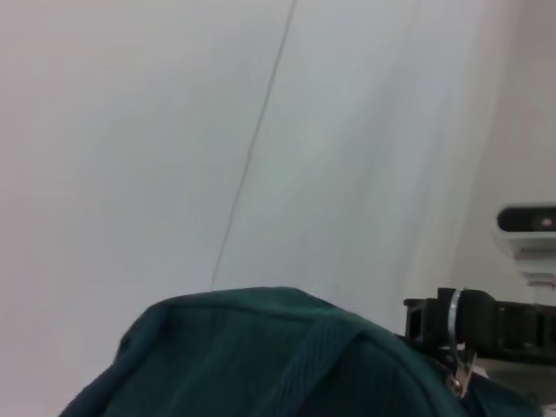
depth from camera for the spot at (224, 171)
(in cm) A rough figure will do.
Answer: Roughly 70cm.
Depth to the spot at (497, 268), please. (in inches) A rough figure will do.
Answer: Roughly 64in.
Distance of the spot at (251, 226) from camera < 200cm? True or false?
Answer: True.
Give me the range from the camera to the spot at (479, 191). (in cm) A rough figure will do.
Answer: Roughly 169cm.
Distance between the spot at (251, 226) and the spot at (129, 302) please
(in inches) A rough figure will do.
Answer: Roughly 8in.
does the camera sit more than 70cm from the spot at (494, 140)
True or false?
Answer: True.
